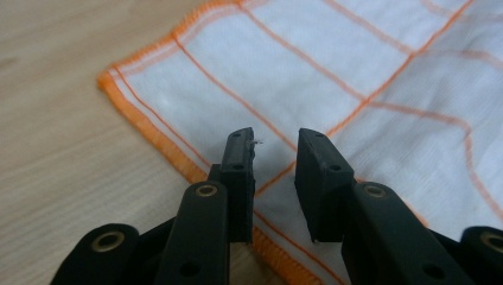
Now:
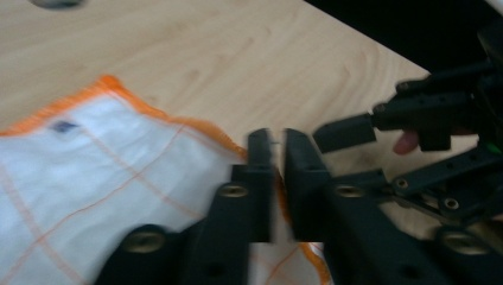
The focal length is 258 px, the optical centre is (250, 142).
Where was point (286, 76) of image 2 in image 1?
out of view
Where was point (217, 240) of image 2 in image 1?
on the gripper
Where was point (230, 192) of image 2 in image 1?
on the gripper
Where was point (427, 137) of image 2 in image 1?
moved
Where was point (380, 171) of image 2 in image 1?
on the gripper
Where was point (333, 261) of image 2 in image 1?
on the gripper
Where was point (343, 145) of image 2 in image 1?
moved
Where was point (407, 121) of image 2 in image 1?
moved
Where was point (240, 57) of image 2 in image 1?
out of view
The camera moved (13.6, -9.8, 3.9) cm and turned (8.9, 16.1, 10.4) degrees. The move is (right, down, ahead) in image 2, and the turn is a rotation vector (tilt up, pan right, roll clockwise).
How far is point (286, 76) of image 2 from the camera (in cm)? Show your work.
Match in image 1: out of view, so can't triangulate
Estimated depth ≈ 25.5 cm
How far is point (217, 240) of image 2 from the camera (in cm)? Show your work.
Match in image 1: it moves with the camera, so can't triangulate
Estimated depth ≈ 5.5 cm
